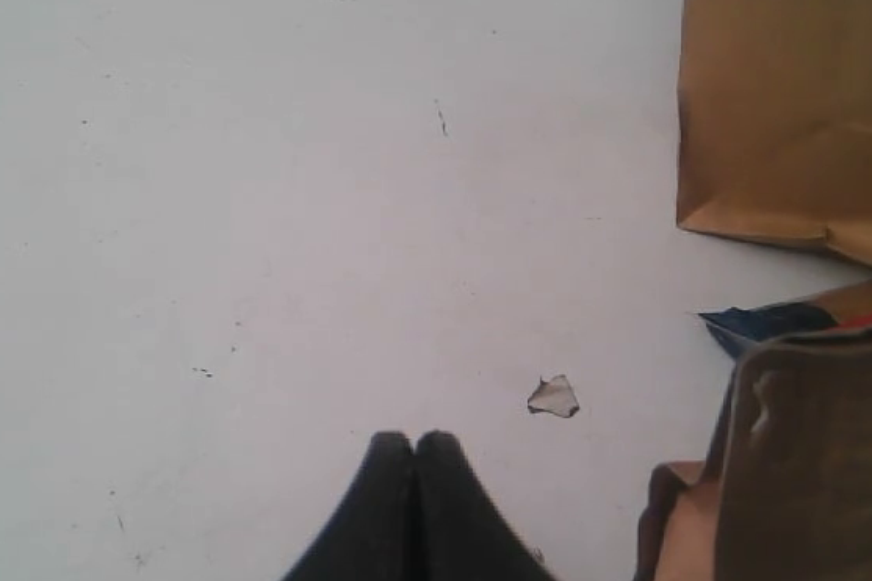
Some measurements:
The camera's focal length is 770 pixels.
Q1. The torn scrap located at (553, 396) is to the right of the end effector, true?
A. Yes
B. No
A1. A. Yes

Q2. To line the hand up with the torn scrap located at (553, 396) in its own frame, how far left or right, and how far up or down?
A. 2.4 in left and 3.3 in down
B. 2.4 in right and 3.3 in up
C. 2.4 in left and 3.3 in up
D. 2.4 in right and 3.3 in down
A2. D. 2.4 in right and 3.3 in down

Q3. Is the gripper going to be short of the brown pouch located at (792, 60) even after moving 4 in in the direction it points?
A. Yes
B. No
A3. A. Yes

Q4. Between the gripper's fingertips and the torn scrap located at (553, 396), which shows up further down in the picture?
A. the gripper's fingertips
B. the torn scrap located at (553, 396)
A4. A. the gripper's fingertips

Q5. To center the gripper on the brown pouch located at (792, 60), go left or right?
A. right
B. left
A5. A. right

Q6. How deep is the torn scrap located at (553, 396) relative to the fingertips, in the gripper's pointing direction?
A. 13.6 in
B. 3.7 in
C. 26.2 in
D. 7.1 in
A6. D. 7.1 in

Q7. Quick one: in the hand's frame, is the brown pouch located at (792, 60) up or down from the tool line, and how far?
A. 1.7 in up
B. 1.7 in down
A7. A. 1.7 in up

